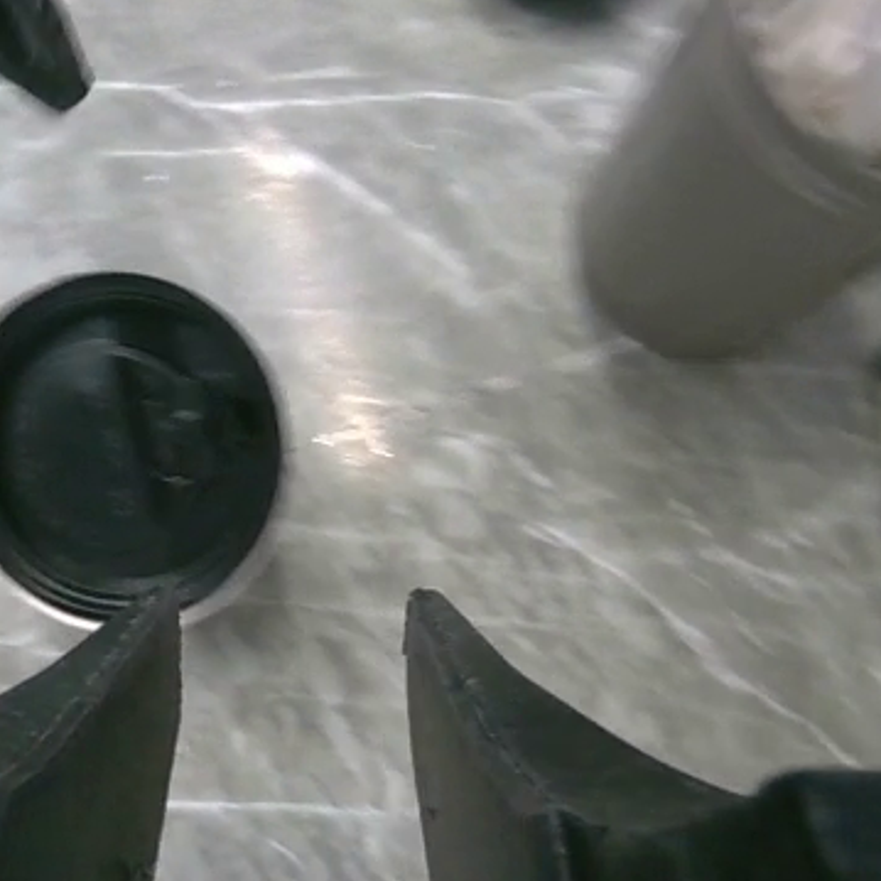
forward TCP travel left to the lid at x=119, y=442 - 99 millimetres
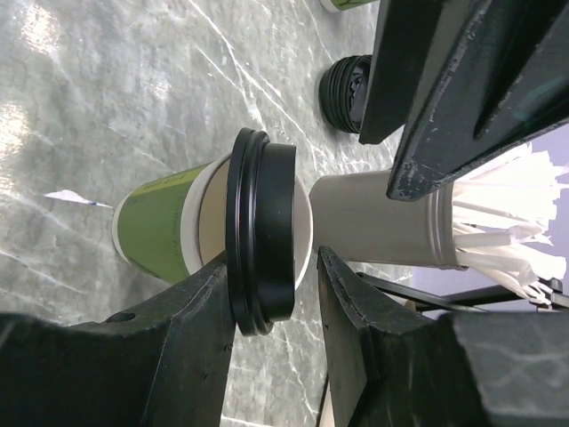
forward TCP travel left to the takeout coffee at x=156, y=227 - 29 millimetres
